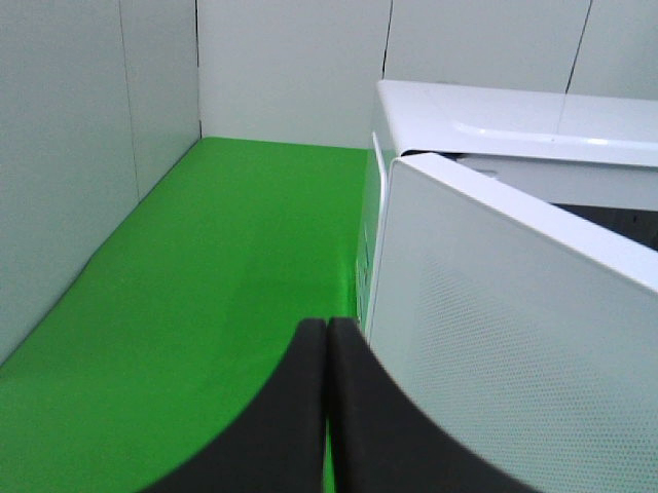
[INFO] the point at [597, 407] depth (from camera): 0.190m
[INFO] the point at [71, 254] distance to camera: 0.543m
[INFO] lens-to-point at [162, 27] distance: 0.730m
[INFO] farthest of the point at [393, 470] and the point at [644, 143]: the point at [644, 143]
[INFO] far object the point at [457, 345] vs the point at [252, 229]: the point at [252, 229]
